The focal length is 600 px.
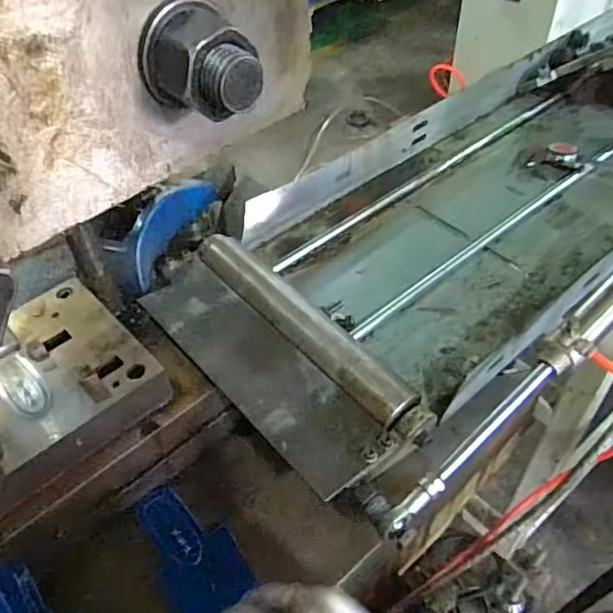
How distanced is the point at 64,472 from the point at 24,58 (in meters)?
0.367

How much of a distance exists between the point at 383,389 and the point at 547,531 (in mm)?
1093

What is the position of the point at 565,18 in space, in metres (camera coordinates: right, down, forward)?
(0.637, -0.703, 1.505)

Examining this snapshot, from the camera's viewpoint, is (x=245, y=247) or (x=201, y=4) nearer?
(x=201, y=4)

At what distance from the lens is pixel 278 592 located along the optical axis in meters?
0.386

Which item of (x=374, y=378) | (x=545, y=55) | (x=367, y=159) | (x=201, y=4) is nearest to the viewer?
(x=201, y=4)

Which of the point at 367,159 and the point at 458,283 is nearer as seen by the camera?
the point at 458,283

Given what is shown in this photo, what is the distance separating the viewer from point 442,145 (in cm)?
85.0

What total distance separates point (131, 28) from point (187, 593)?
17.74 inches

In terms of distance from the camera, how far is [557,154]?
31.10 inches

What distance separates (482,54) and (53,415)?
1606 millimetres

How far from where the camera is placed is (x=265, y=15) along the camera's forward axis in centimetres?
27.5

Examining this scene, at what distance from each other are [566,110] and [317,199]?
428 mm

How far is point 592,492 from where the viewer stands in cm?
143.0

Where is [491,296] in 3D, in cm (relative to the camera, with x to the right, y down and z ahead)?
(19.8, -0.9, 64.0)

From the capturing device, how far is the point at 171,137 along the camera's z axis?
27.3cm

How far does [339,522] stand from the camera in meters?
0.533

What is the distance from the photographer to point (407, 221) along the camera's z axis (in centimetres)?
73.1

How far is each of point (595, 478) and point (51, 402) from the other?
52.67 inches

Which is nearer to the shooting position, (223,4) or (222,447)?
(223,4)

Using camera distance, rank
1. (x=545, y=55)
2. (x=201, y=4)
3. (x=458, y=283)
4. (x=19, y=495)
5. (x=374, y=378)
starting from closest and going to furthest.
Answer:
1. (x=201, y=4)
2. (x=19, y=495)
3. (x=374, y=378)
4. (x=458, y=283)
5. (x=545, y=55)

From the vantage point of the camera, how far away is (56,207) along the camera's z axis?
251 mm

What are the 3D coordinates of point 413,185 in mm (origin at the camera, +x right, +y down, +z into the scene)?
(135, -150, 764)
